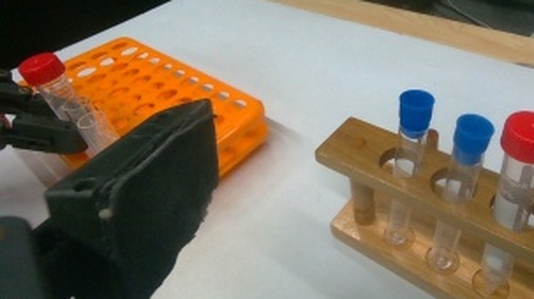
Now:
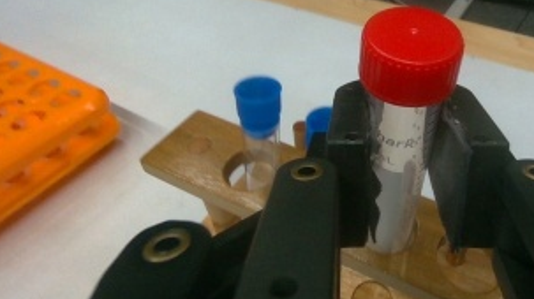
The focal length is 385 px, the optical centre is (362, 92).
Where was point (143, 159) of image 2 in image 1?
[316, 151]
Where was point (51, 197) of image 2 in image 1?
[222, 183]
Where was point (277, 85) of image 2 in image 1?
[430, 97]
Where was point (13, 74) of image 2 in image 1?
[196, 87]
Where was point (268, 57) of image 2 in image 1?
[380, 76]
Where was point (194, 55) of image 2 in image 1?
[317, 74]
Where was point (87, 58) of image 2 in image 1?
[233, 76]
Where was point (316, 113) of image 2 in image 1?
[463, 118]
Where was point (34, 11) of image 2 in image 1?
[190, 38]
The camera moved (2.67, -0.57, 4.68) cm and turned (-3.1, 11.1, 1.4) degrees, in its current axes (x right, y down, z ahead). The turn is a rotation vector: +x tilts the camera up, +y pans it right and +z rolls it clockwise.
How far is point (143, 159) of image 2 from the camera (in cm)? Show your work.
Match in image 1: (316, 151)
Lens distortion: small
Corrected for the turn = (316, 151) rotated by (3.1, -11.1, -1.4) degrees = (239, 134)
Parallax in x = 239 - 143 = 96 px
Pixels from centre = 239 - 362 = -123 px
Depth = (focal length * move right - pixels from centre * move ahead) / parallax = (385 * 2.67 - (-123) * 4.68) / 96 = (1027.95 - (-575.64)) / 96 = 1603.59 / 96 = 16.7 cm
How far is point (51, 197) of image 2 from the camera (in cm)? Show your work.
Match in image 1: (222, 183)
Lens distortion: small
Corrected for the turn = (222, 183) rotated by (3.1, -11.1, -1.4) degrees = (135, 173)
Parallax in x = 135 - 51 = 84 px
Pixels from centre = 135 - 362 = -227 px
Depth = (focal length * move right - pixels from centre * move ahead) / parallax = (385 * 2.67 - (-227) * 4.68) / 84 = (1027.95 - (-1062.36)) / 84 = 2090.31 / 84 = 24.9 cm
